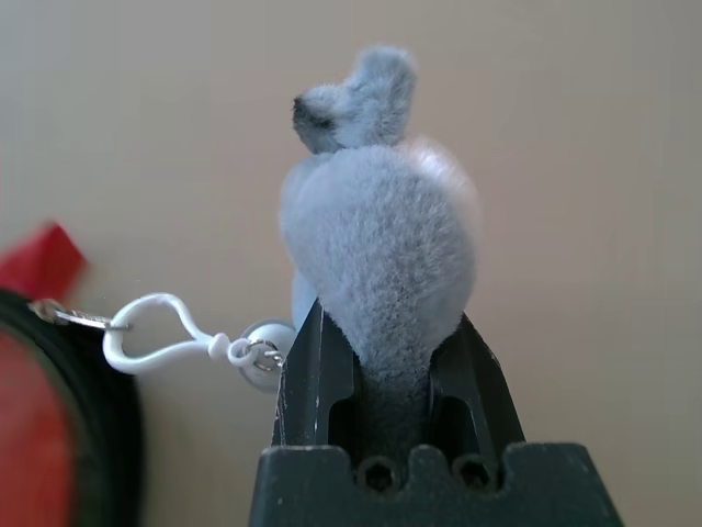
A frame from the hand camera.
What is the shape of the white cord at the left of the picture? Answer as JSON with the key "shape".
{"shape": "loop"}
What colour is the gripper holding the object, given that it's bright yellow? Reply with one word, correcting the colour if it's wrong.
Black
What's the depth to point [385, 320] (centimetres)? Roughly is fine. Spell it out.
nine centimetres
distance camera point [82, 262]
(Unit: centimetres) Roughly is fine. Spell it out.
sixteen centimetres
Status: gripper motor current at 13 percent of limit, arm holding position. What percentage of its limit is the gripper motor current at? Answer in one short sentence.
The gripper motor current is at 13 percent of its limit.
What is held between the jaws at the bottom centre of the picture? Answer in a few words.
A grey plush toy
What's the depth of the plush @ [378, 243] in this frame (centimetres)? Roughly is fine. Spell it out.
nine centimetres
